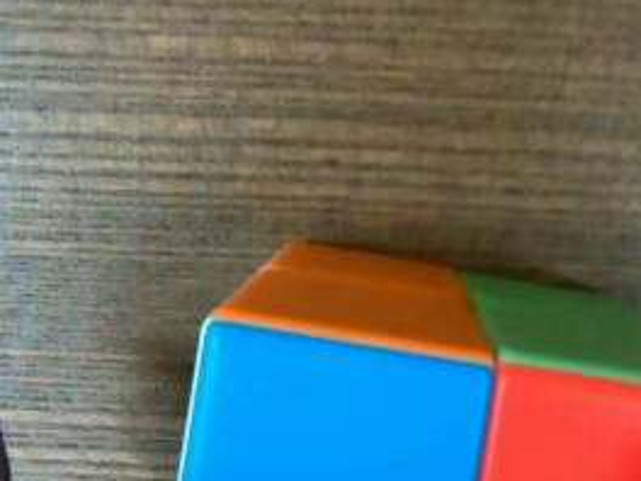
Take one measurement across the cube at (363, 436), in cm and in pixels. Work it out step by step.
Physical span ≈ 2.5 cm
Edges: (190, 408), (480, 455)
Span in the image = √((480 - 190)² + (455 - 408)²) = 294 px
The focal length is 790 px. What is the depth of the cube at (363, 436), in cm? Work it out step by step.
Distance from the camera = focal length × physical span / span in the image = 790 × 2.5 / 294 = 6.7 cm
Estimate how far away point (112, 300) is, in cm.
11.8
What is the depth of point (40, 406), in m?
0.12
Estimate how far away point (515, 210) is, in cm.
11.7
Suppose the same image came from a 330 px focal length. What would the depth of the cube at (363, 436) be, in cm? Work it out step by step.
Distance from the camera = focal length × physical span / span in the image = 330 × 2.5 / 294 = 2.8 cm
